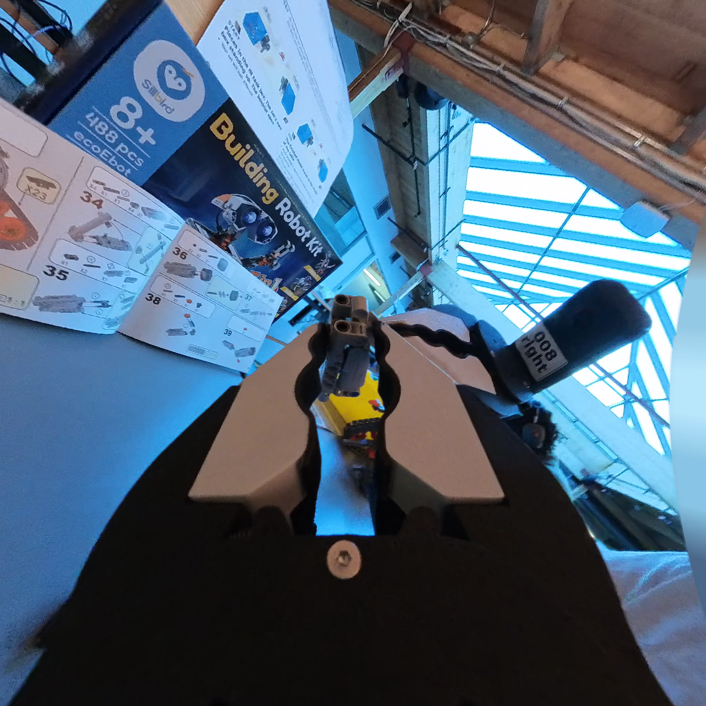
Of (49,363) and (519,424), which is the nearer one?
(49,363)

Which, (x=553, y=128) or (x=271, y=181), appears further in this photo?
(x=553, y=128)

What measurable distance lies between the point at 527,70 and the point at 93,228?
339.4 centimetres

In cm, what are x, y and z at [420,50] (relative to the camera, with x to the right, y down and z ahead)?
(61.7, -278.6, 272.5)

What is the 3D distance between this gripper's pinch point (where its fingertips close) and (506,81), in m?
3.38

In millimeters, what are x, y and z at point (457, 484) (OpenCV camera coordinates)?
(23, 29, 66)

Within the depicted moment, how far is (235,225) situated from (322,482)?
333mm

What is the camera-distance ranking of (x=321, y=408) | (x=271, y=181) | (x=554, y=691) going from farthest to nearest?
(x=321, y=408), (x=271, y=181), (x=554, y=691)

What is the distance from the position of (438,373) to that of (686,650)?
32.0cm

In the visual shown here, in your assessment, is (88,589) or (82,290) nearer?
(88,589)

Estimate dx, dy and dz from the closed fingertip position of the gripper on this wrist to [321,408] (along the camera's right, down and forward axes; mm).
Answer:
(-65, 131, 474)

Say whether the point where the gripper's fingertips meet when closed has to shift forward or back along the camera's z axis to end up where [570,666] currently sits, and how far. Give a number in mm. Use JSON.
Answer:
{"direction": "back", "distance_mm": 113}

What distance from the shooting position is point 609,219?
4252 millimetres

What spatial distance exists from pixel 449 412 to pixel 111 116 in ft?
0.99

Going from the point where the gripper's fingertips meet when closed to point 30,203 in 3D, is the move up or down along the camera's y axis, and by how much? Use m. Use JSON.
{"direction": "up", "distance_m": 0.084}

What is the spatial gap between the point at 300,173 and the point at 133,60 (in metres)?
0.31

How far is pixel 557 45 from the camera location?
2.32 m

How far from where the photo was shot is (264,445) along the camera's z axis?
7.5cm

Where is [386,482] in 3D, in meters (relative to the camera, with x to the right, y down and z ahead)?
(0.008, 0.032, 0.073)

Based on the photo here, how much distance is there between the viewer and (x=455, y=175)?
4939 millimetres

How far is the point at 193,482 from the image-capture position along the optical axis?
0.07 meters

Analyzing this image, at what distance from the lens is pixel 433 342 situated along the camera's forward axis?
19.9 cm

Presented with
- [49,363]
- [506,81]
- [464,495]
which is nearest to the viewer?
[464,495]

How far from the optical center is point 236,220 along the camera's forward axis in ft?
1.05

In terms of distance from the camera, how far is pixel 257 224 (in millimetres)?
338

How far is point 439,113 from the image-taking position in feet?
12.04

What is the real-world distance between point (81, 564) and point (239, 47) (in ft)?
1.55
